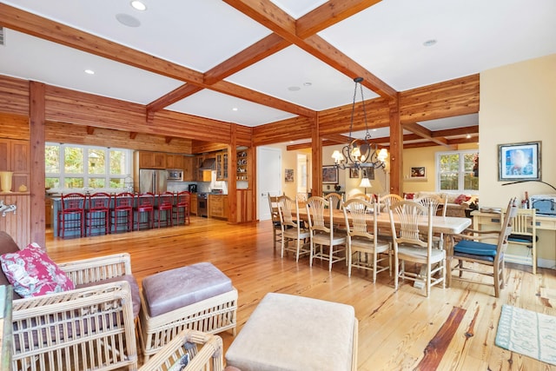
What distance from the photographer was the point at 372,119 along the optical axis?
5.30m

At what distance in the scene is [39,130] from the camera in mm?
4410

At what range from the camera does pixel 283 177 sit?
9.09 metres

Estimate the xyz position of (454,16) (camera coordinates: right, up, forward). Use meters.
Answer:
(1.80, 1.72, 2.65)

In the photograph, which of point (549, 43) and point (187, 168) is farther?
point (187, 168)

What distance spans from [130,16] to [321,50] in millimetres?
2024

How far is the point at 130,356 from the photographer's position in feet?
5.05

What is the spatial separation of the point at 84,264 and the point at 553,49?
579 cm

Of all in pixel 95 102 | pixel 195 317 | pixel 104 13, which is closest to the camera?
pixel 195 317

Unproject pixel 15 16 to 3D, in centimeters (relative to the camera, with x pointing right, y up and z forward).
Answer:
(-255, 163, 252)

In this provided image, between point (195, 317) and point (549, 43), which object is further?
point (549, 43)

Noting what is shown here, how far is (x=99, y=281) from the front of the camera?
2051 mm

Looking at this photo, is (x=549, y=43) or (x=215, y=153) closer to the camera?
(x=549, y=43)

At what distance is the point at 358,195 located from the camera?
5.36 meters

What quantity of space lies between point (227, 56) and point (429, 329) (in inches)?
147

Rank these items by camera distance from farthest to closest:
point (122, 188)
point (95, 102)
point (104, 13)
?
1. point (122, 188)
2. point (95, 102)
3. point (104, 13)

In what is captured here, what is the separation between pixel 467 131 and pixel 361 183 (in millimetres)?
3156

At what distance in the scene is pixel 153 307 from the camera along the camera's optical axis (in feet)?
5.62

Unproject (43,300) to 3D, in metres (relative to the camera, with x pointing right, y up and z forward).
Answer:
(-1.21, -0.59, 1.34)

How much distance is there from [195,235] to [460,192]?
8.52m

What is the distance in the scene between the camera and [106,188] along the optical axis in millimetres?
8297

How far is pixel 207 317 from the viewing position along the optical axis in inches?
75.3

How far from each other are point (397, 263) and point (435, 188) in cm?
762
